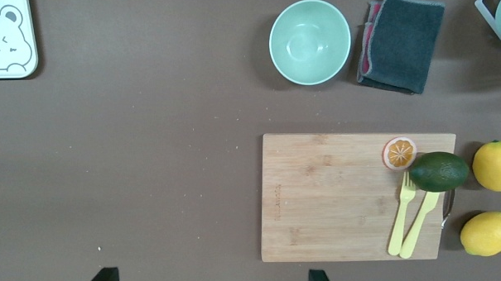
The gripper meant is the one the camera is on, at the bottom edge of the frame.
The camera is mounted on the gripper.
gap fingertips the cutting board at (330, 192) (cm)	44
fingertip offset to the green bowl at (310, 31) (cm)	right 13, up 22, forward 36
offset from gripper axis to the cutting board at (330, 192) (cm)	right 18, down 4
